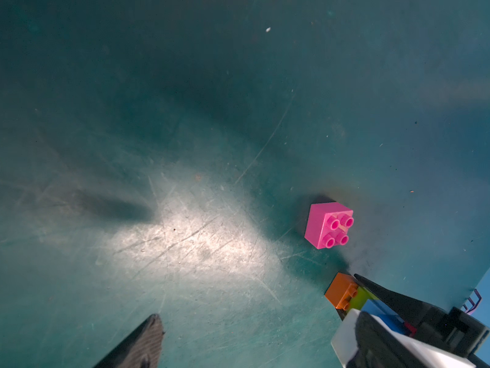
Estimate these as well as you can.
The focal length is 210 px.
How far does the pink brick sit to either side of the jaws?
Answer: right by 55 mm
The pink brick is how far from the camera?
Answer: 168 mm
